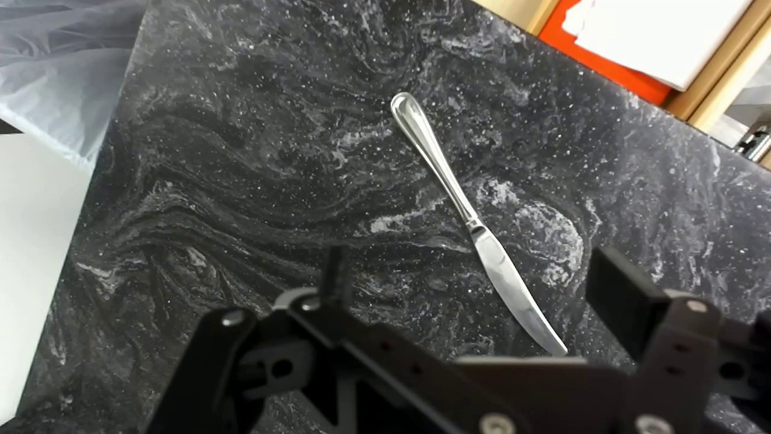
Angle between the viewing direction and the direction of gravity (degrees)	19
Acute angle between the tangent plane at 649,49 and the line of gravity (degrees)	79
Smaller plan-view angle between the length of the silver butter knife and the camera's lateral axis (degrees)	57
